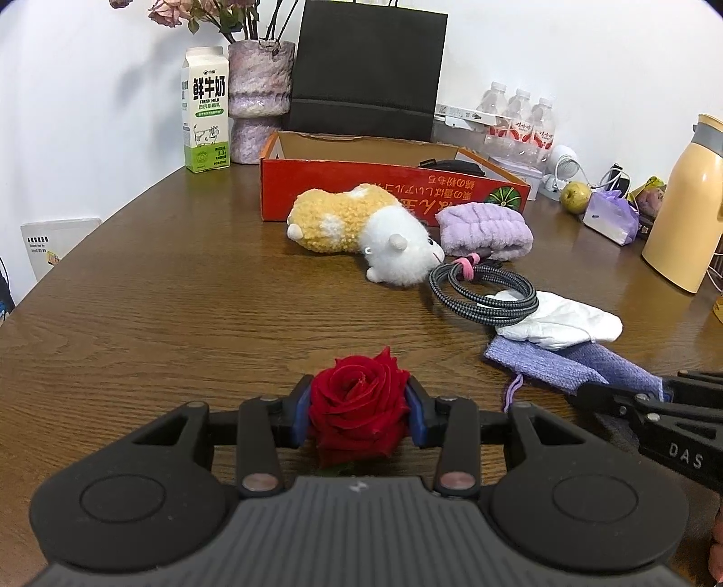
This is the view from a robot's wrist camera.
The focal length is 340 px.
[request] checking depth order, the spot at (266, 375) or the spot at (316, 49) nearer the camera?
(A) the spot at (266, 375)
(B) the spot at (316, 49)
[reply] A
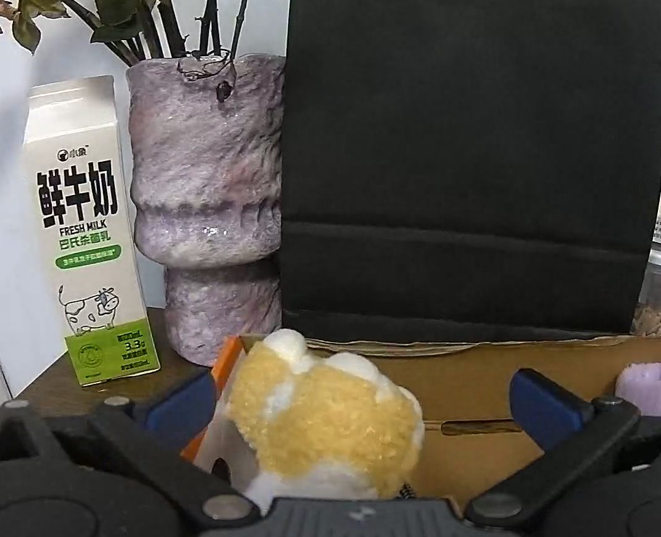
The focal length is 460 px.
[request] checking depth order, the spot at (321, 255) or the spot at (455, 139) nearer the camera?
(A) the spot at (321, 255)
(B) the spot at (455, 139)
[reply] B
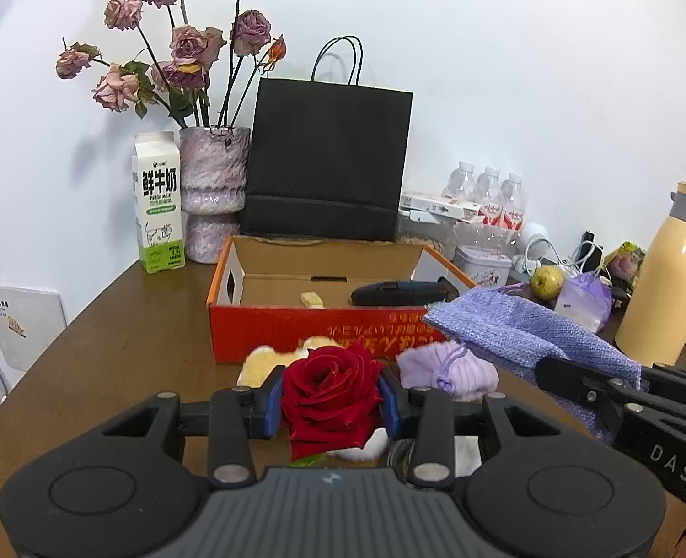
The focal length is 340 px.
[request] checking depth order, the spot at (184, 352) or the spot at (221, 229) nearer the camera?
(A) the spot at (184, 352)
(B) the spot at (221, 229)
[reply] A
